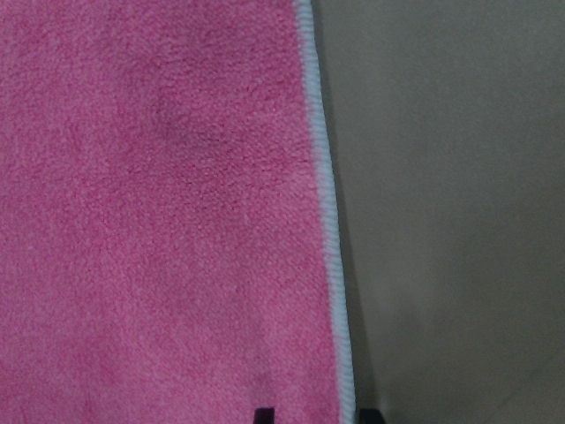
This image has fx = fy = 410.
Of pixel x=86, y=49 and pixel x=464, y=269, the more distant from the viewpoint is pixel x=86, y=49.
Of pixel x=360, y=203 and pixel x=109, y=158, the one nearer the lens is pixel x=360, y=203.
Pixel x=548, y=389 lies at roughly 13.8cm from the camera.
The distance between the lens and pixel x=52, y=397 is 20.5cm.
Measured from the camera, pixel x=31, y=113 is 19.3cm away.
The vector from pixel x=360, y=203 to pixel x=31, y=113 has a length of 16.0cm.
